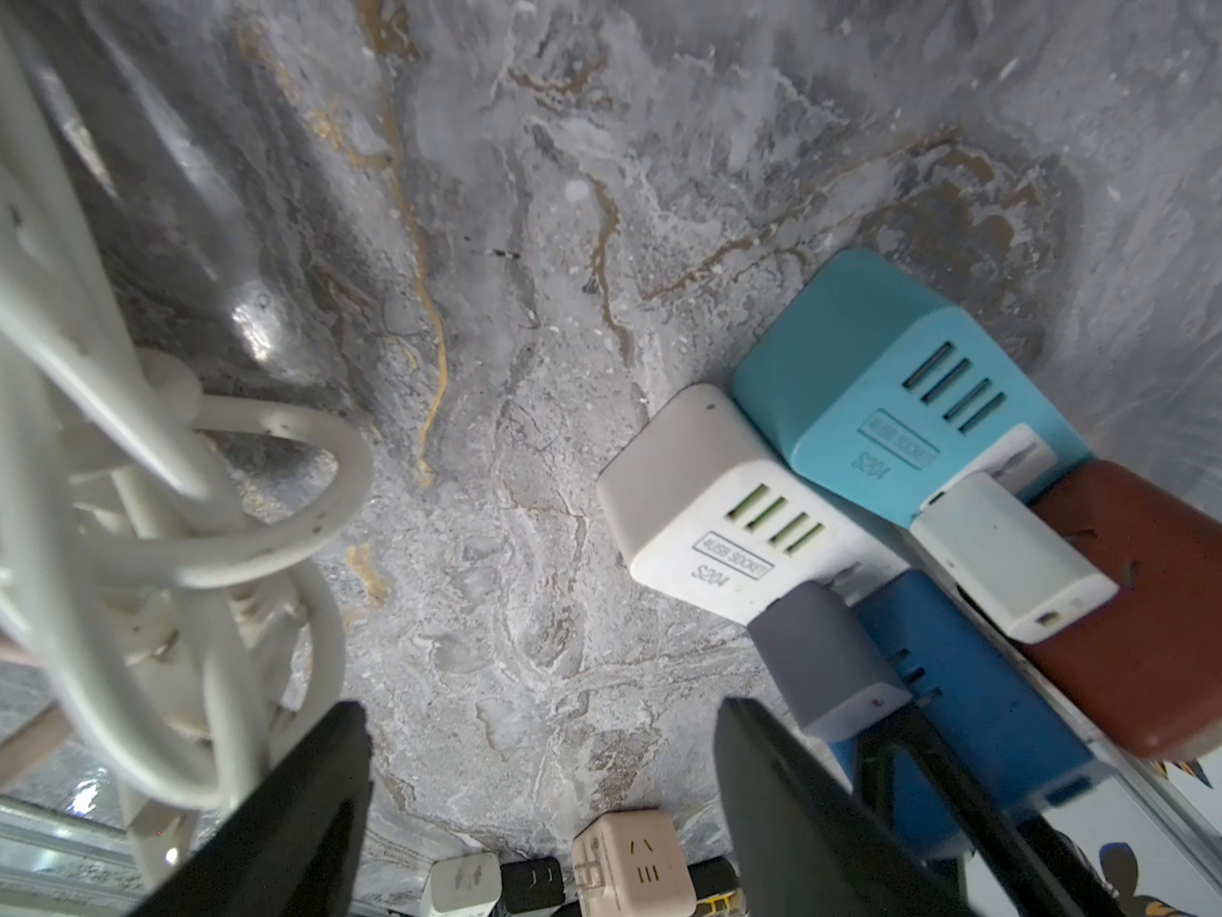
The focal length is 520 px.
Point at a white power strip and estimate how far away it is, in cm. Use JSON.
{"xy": [722, 529], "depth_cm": 14.2}
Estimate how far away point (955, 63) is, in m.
0.11
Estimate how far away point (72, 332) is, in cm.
6.3
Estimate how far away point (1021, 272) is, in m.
0.15
